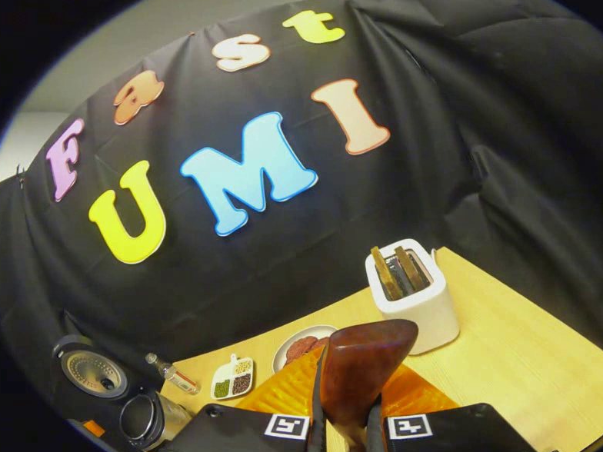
<question>How far is the chopstick holder at [411, 294] from where the picture was taken, in inches?</question>
<answer>Roughly 13.2 in.</answer>
<question>the depth at the point at [448, 158], in inches?</question>
<answer>About 27.9 in.</answer>
<question>Tell me: the point at [395, 287] or the spoon at [361, 370], which is nearer the camera?</question>
<answer>Pretty sure it's the spoon at [361, 370].</answer>
<question>Depth of the point at [145, 234] from the viewer, in inches?</question>
<answer>About 28.2 in.</answer>
<question>In this picture, how far from the camera is the point at [410, 109], in inches?</question>
<answer>It's 28.0 in away.</answer>
<question>For this image, determine the depth of the point at [428, 171]. Answer in inches.</question>
<answer>The point at [428, 171] sits about 29.3 in away.</answer>
<question>Estimate how far from the lens the point at [408, 211] is. Answer in inches.</question>
<answer>Approximately 30.7 in.</answer>
<question>Check whether the distance from the camera to the point at [181, 294] exceeds 70 in. Reply YES or NO.</question>
<answer>NO</answer>
